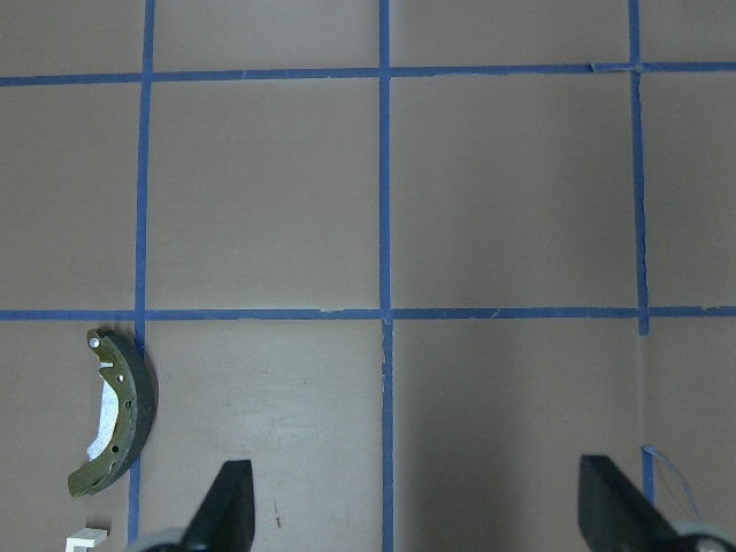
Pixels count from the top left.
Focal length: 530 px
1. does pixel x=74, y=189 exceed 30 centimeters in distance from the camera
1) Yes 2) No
1
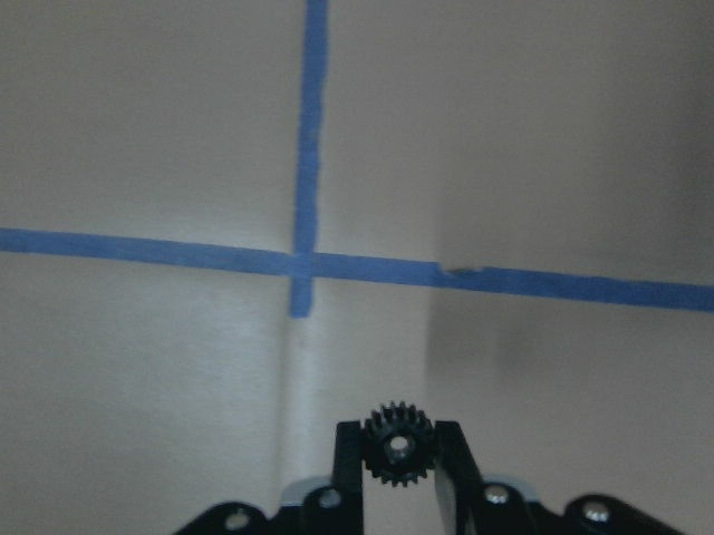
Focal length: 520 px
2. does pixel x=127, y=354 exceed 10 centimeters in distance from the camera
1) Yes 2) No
1
